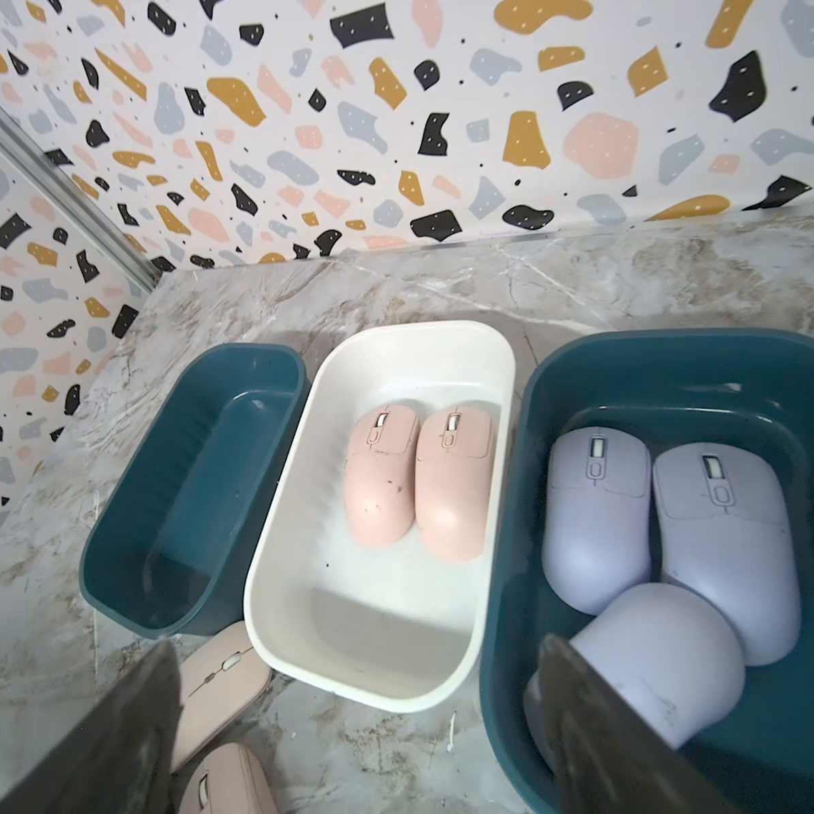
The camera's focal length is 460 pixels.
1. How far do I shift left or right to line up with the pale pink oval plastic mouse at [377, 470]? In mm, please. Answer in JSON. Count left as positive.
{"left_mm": -10}
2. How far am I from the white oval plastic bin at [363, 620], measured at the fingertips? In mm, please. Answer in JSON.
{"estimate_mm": 252}
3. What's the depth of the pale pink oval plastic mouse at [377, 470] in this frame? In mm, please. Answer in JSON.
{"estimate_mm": 344}
